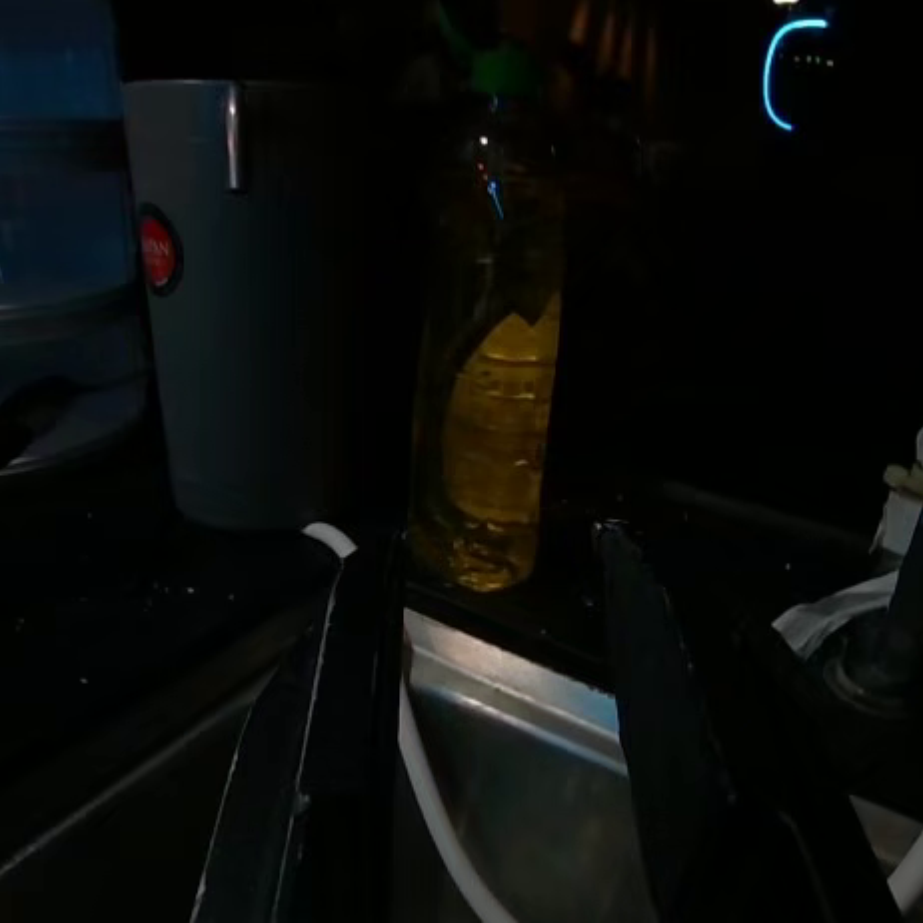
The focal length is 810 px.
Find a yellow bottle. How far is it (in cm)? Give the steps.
Location: (482, 414)
Endpoints: (465, 585), (520, 52)
Apparent span = √((520 - 465)² + (585 - 52)²) = 536 px
Physical span ≈ 26.6 cm
Depth = focal length × physical span / apparent span = 810 × 26.6 / 536 = 40.2 cm
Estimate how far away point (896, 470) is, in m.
0.330
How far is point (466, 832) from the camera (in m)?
0.401
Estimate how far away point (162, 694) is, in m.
0.358
